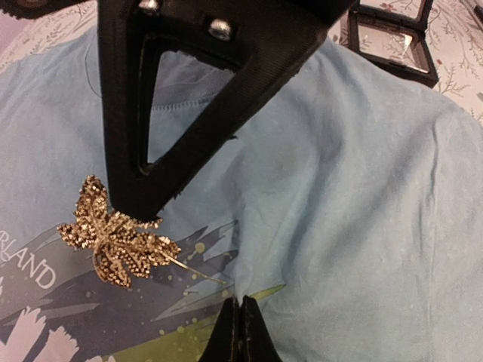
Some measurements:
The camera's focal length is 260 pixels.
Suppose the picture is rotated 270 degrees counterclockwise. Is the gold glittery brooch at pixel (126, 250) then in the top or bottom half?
top
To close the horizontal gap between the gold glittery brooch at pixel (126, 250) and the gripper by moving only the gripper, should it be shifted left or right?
left
